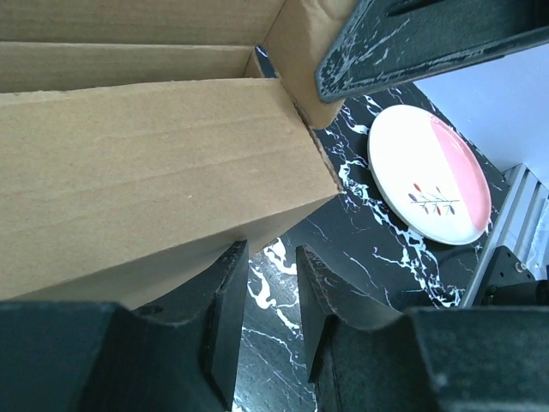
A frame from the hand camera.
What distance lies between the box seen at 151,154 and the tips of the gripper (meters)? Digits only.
0.067
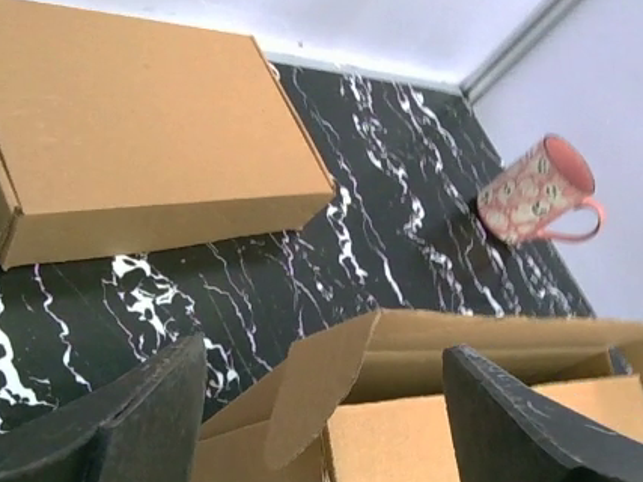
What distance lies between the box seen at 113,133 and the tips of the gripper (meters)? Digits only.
0.319
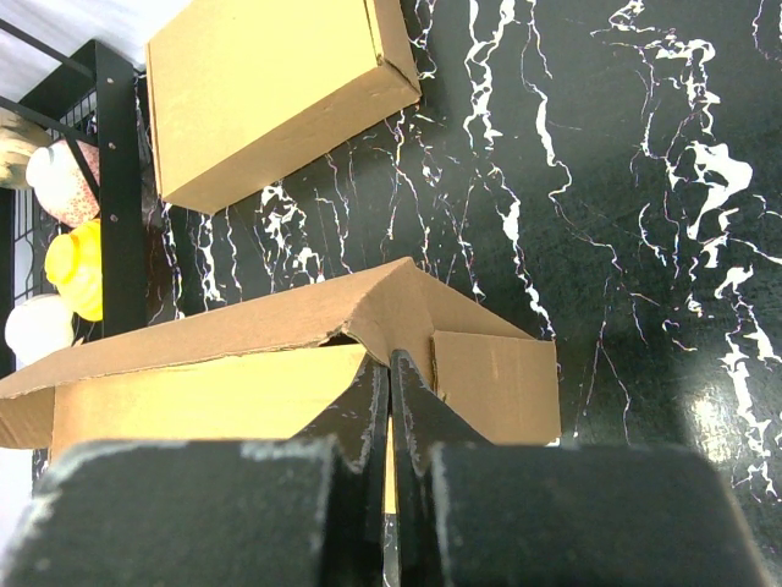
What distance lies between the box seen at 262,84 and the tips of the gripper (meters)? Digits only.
0.333
